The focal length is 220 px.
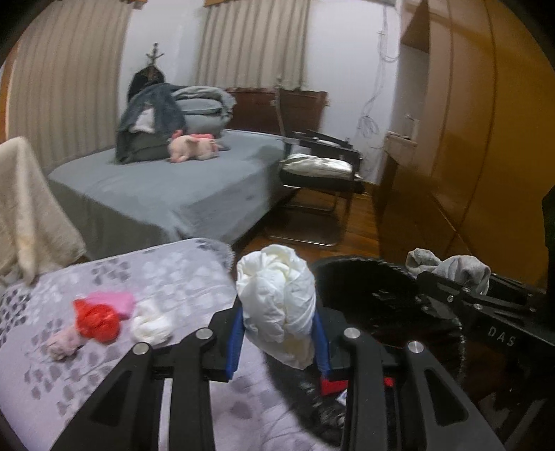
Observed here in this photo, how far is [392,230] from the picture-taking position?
1.20m

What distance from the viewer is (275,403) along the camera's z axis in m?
0.17

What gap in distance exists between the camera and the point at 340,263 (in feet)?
1.28

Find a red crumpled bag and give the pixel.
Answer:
[99,321]

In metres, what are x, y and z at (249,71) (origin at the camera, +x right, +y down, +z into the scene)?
(-0.327, -1.841, 2.070)

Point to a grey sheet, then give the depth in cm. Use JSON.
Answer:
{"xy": [164, 187], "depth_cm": 74.9}

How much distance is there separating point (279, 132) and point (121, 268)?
2.29 metres

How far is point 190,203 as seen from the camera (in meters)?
0.70

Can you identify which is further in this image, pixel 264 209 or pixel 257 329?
pixel 264 209

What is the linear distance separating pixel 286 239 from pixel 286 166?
452mm

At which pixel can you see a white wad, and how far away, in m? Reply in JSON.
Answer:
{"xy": [150, 325], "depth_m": 0.210}

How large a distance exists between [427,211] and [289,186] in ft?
2.40

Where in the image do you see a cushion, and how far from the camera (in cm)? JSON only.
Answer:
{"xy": [319, 165], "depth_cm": 114.1}

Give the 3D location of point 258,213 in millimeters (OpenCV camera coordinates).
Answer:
(-109, -68, 1220)

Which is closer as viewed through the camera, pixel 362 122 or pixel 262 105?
pixel 362 122

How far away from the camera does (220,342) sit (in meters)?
0.07

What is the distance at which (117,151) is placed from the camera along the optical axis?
110.9cm

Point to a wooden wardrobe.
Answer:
(471, 120)

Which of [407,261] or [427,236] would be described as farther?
[427,236]

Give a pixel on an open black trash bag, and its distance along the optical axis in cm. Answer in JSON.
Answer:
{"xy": [369, 279], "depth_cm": 40.0}

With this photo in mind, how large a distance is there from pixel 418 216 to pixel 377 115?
5.452ft

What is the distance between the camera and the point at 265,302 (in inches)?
3.66

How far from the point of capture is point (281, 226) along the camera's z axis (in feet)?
4.84
